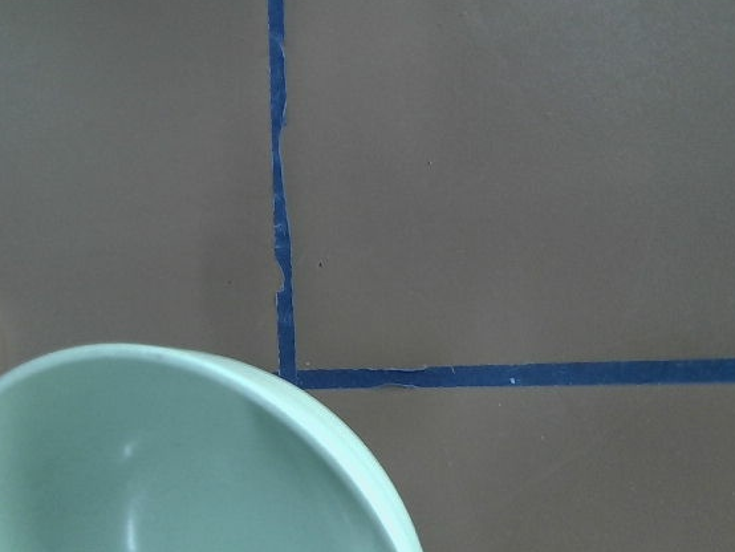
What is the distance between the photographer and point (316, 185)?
31.7 centimetres

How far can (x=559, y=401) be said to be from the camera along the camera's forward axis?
0.27 meters

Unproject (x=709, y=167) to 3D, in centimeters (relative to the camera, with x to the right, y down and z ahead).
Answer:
(14.1, -4.5, 25.1)

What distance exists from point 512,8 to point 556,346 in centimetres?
15.7

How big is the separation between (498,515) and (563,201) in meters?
0.14

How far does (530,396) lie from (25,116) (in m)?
0.35

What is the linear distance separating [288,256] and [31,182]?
0.631ft

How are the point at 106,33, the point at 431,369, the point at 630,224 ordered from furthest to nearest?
the point at 106,33 > the point at 431,369 > the point at 630,224

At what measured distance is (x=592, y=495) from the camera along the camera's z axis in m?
0.26

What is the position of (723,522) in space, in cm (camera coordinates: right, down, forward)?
(14.3, 9.9, 24.3)

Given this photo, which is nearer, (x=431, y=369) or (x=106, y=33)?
(x=431, y=369)

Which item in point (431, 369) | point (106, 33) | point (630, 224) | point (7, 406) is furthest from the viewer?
point (106, 33)

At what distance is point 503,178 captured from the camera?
282mm

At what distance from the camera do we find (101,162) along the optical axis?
0.37 meters

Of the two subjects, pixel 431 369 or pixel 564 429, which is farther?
pixel 431 369

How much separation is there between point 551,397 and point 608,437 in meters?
0.03

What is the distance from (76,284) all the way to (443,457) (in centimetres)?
24.2

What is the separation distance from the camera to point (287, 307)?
0.32m

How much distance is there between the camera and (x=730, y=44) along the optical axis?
0.25m

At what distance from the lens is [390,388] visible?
0.973 feet

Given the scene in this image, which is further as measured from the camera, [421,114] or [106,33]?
[106,33]

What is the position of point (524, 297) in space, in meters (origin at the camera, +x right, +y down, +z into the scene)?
(0.071, 0.010, 0.276)

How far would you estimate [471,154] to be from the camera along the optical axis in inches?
11.33
